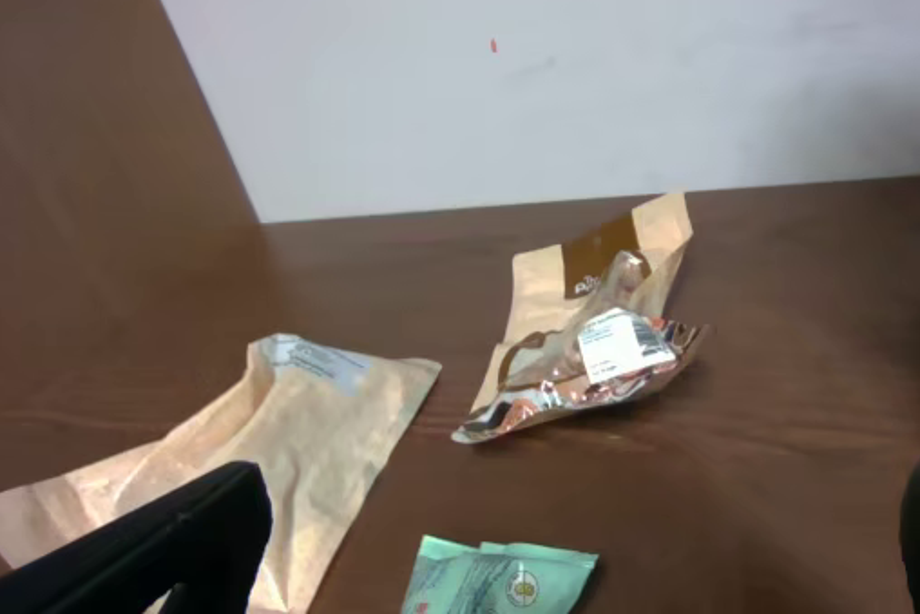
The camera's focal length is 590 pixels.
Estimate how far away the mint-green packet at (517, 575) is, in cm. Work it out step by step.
Actual size ≈ 7.6 cm
Opposite edges: (413, 575), (589, 575)
Size in pixels = 589 - 413 = 176 px
Depth = focal length × actual size / size in pixels = 590 × 7.6 / 176 = 25.5 cm
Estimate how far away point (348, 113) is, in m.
0.648
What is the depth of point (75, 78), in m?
0.533
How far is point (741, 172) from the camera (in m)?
0.592
